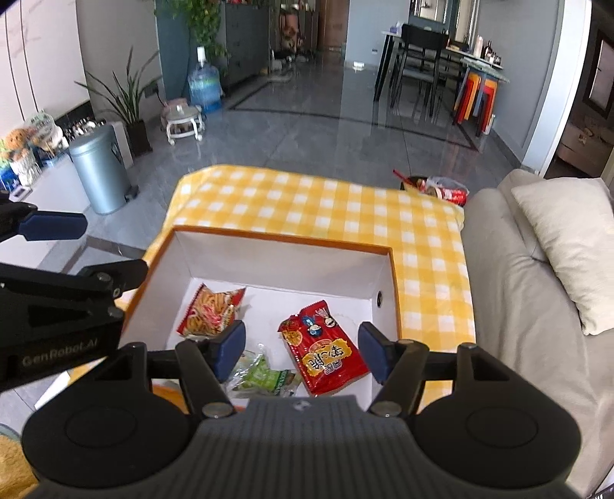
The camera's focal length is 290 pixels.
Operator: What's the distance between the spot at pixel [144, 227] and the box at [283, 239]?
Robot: 1.025 m
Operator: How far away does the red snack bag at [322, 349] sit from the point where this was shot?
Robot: 0.346 m
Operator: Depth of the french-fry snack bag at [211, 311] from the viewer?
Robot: 0.352 m
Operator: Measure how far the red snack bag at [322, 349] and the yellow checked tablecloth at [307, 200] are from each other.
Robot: 0.342 m
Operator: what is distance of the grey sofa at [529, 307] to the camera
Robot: 0.457 m
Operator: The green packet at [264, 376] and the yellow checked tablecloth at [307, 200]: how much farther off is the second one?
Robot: 0.286 m
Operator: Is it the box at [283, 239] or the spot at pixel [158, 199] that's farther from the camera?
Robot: The spot at pixel [158, 199]
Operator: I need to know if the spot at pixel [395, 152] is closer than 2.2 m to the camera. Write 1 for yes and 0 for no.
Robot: 1
